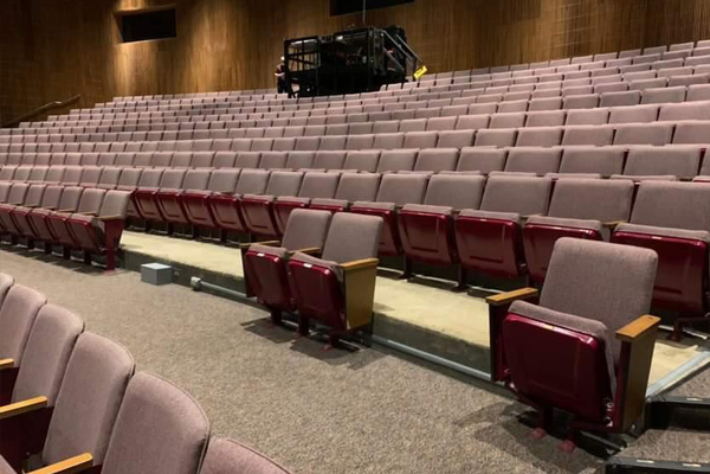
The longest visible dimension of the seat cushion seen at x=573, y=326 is 0.45 metres.
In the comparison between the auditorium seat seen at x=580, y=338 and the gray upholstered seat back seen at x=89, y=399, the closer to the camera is the gray upholstered seat back.
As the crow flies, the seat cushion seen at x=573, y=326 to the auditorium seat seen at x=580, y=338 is 0.07 metres.
